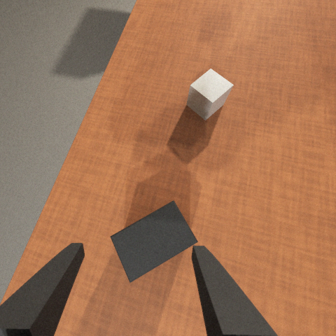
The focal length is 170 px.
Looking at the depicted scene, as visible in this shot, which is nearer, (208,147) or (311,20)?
(208,147)

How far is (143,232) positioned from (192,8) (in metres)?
0.413

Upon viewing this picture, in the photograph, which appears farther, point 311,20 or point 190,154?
point 311,20

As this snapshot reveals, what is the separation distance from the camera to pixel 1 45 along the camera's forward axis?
1.486 meters

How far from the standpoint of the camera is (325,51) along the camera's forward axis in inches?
11.93

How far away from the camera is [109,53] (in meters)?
1.474

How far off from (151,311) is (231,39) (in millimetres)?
423

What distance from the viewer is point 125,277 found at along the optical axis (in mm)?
192

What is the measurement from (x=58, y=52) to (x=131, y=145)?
1.888 metres

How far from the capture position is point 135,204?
217 mm

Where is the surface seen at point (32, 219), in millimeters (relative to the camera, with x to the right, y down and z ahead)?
(-910, 346, 1025)

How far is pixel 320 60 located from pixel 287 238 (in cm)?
28.5

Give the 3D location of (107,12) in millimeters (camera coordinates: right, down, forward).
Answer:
(-626, -1560, 1639)

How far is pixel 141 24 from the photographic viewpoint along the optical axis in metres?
0.318

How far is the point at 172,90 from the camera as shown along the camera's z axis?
0.898ft

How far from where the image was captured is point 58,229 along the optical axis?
20.3cm
